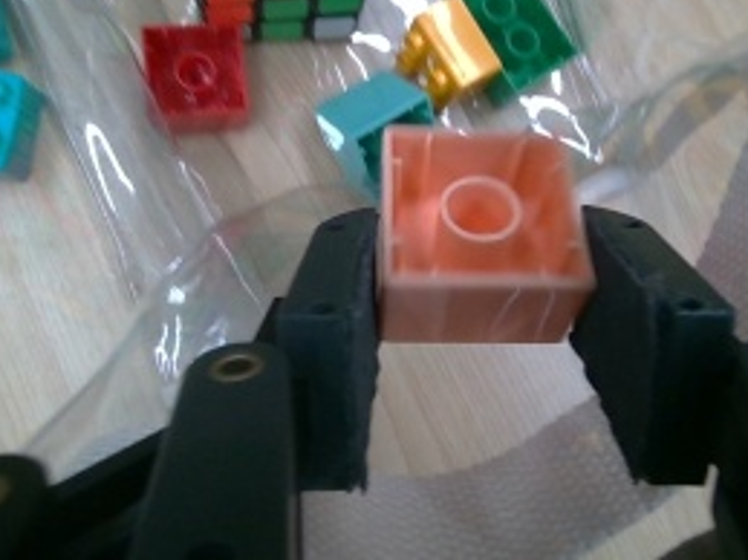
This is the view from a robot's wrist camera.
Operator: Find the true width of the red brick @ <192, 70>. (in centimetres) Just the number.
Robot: 3.2
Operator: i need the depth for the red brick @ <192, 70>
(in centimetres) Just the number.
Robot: 20.9
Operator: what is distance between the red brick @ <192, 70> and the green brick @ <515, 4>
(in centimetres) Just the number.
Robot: 11.8
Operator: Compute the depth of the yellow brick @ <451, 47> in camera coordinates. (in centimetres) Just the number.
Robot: 21.8
